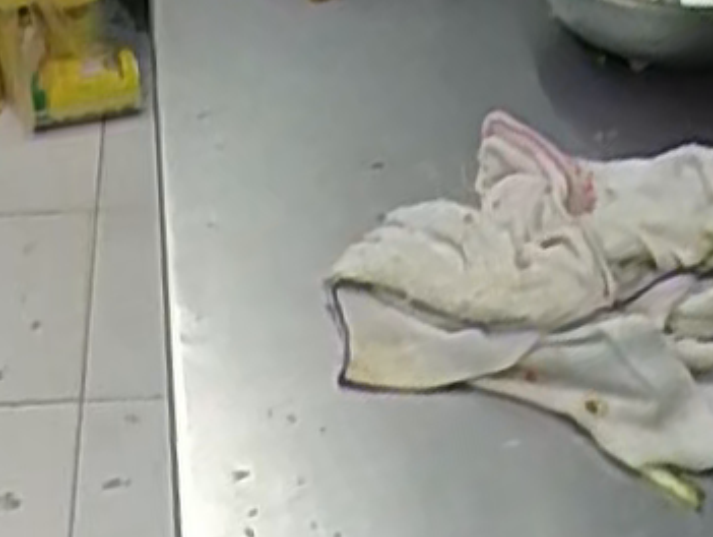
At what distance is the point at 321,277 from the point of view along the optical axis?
589 millimetres

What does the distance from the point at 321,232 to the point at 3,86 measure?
61.74 inches

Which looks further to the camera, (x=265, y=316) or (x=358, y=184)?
(x=358, y=184)

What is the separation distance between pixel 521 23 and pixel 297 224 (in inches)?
8.26

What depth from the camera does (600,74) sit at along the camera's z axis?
2.356 feet

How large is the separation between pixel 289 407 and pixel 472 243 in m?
0.104

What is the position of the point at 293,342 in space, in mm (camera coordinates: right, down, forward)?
(-26, 31, 564)

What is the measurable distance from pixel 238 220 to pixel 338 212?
47 mm

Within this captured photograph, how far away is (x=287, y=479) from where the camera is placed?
505 millimetres

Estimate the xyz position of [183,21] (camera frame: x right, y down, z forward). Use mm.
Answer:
(-102, -147, 787)

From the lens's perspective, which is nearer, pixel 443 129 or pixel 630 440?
pixel 630 440

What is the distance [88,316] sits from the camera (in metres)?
1.756

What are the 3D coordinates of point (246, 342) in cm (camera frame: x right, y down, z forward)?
(-4.6, 3.1, 56.4)

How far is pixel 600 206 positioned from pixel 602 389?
0.347ft

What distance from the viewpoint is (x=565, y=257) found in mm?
558

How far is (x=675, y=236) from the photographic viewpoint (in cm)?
58.1

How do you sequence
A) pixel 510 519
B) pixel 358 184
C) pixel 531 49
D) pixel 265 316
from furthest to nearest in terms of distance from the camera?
pixel 531 49, pixel 358 184, pixel 265 316, pixel 510 519

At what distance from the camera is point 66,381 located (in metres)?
1.689

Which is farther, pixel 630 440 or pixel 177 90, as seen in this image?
pixel 177 90

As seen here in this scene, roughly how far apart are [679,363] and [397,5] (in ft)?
1.062

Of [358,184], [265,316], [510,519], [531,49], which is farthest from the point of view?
[531,49]

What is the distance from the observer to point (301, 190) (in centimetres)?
65.3

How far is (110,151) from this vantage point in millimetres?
1972
